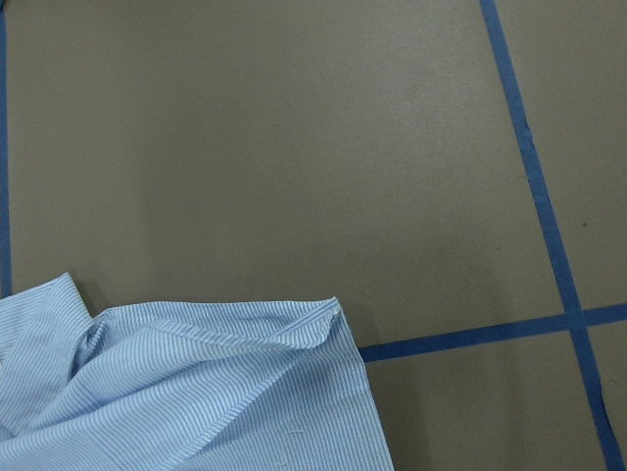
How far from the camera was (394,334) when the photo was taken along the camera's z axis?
0.970ft

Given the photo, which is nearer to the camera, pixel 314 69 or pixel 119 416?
pixel 119 416

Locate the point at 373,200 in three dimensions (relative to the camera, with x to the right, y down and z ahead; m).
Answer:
(0.041, -0.023, 0.314)

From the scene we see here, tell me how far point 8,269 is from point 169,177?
0.485 ft

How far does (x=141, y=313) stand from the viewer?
322 millimetres

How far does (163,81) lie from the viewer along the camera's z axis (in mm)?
361

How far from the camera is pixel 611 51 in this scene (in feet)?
1.00

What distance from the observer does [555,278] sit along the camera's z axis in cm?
28.5

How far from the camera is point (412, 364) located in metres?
0.29

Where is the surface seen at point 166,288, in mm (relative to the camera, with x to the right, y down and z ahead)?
(-107, 40, 328)

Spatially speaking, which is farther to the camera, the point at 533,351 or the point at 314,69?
the point at 314,69

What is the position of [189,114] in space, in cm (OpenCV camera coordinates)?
(-9.7, -9.3, 35.1)

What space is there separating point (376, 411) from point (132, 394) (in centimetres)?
16.1

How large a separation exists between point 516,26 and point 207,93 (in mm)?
232

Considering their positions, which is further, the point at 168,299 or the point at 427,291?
the point at 168,299

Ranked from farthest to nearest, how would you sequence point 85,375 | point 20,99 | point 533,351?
point 20,99 → point 85,375 → point 533,351

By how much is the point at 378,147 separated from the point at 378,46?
0.08 meters

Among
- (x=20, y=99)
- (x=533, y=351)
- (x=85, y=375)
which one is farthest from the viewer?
(x=20, y=99)

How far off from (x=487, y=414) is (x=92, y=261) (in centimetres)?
29.5

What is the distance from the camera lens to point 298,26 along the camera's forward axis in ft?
1.15

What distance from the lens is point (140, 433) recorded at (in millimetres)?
299

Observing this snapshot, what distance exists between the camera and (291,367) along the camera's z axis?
0.29 meters

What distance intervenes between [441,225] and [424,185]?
0.03 metres
